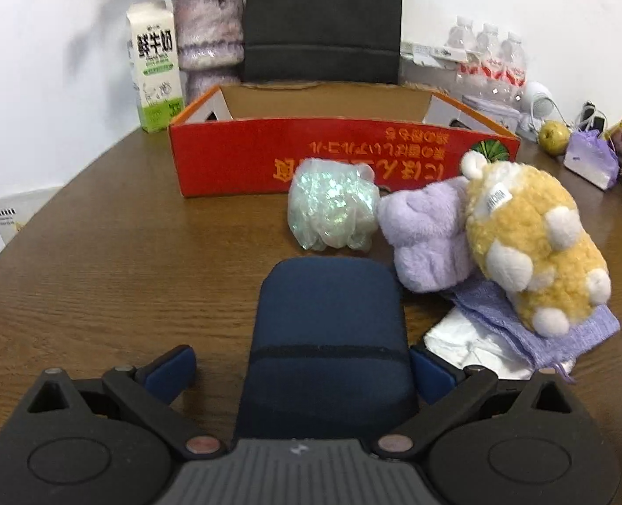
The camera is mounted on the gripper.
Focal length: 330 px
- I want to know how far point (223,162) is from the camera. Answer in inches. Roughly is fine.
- 10 inches.
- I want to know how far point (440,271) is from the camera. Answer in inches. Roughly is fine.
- 6 inches.
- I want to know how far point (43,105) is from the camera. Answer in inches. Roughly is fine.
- 22 inches.
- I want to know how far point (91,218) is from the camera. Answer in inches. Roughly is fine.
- 10 inches.
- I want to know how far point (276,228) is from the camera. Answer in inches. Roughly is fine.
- 10 inches.
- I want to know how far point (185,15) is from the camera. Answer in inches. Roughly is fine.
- 16 inches.
